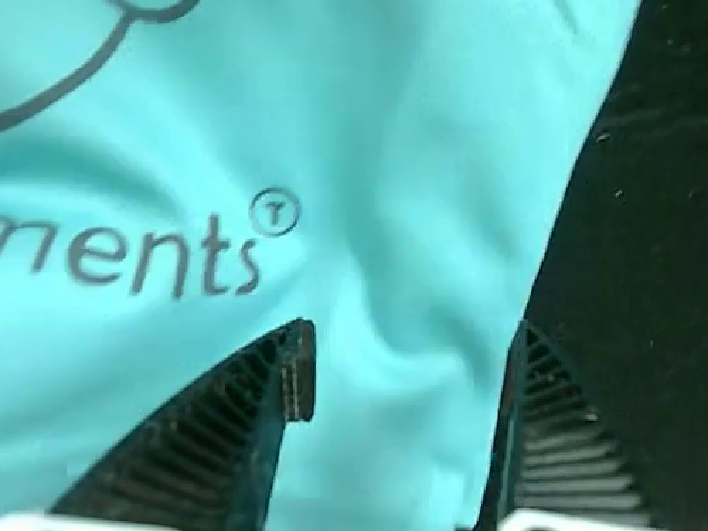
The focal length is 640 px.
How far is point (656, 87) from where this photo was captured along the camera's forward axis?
0.548ft

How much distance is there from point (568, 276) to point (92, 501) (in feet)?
0.459

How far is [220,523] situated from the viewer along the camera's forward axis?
0.085 m

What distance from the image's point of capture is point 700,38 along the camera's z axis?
0.540ft

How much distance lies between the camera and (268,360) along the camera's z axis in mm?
120

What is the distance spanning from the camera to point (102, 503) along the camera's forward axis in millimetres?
84

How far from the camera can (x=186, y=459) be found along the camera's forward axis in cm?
9.4

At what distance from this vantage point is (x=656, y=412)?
20.4cm

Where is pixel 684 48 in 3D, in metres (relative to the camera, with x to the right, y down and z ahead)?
(0.084, -0.055, 0.165)

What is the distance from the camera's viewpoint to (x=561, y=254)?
0.180 m

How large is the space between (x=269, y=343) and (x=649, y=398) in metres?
0.134

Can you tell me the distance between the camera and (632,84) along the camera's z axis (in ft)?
0.545

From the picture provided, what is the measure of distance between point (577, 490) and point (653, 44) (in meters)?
0.122

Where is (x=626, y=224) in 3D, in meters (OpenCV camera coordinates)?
(0.075, -0.011, 0.181)

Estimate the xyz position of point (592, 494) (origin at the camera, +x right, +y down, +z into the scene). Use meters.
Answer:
(0.032, 0.030, 0.088)

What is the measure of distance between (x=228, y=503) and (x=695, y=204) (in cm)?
15.2
